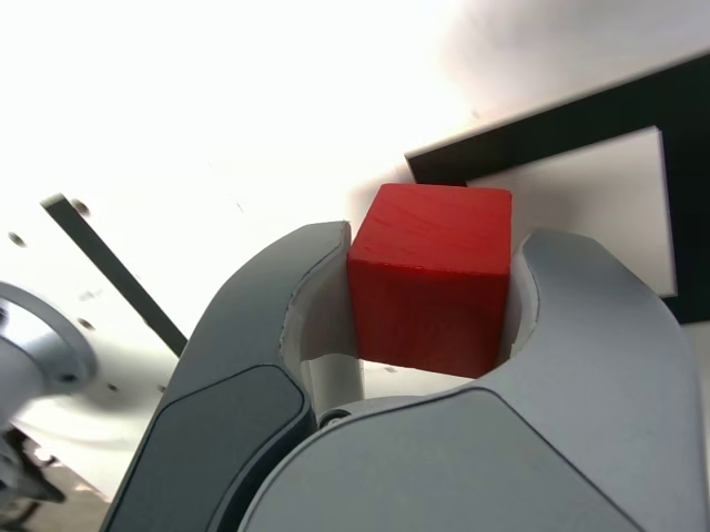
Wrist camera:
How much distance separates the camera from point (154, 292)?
247 mm

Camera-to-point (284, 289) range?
91 mm

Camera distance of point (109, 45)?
165 mm

